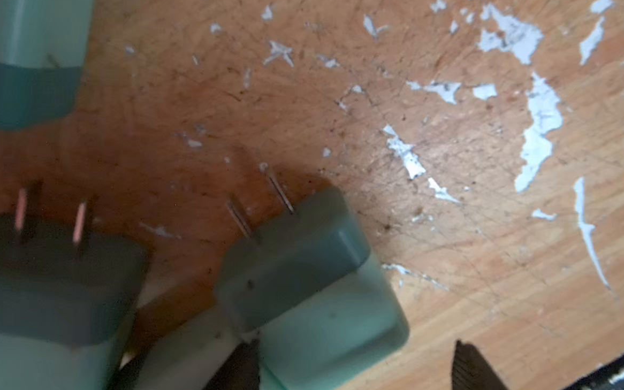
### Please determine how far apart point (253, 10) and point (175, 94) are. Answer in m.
My estimate is 0.031 meters.

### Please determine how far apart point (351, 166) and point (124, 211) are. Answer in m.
My estimate is 0.069 meters.

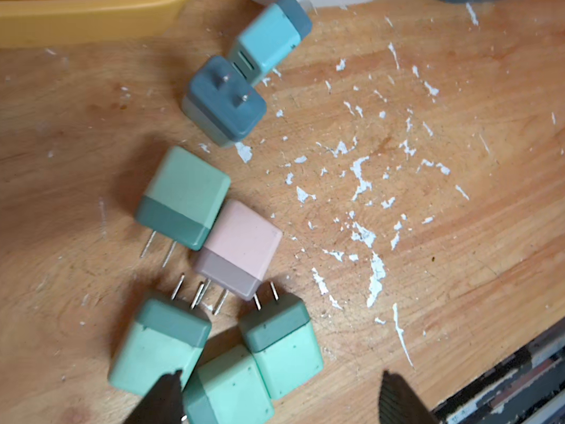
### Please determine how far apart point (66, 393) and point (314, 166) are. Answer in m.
My estimate is 0.199 meters.

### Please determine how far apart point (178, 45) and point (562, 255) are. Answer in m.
My estimate is 0.403 meters.

